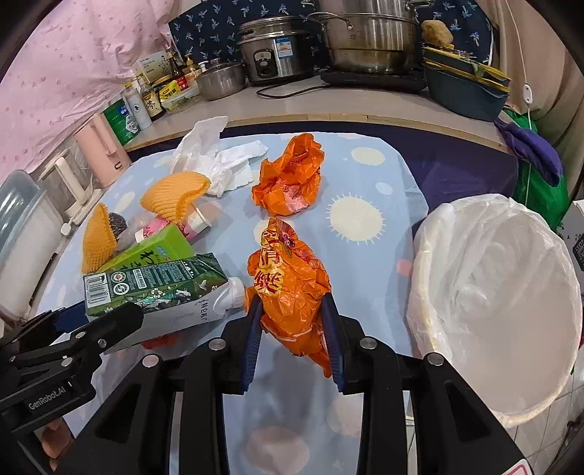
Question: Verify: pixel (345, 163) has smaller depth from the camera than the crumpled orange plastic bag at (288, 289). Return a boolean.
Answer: False

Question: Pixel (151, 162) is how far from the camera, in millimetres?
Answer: 465 mm.

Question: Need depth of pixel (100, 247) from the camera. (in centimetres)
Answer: 22.0 cm.

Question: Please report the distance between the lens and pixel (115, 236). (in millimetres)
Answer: 249 mm.

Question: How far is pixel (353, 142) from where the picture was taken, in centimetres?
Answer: 34.5 cm.

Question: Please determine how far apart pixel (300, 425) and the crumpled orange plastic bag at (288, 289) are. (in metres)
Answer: 0.114 m.

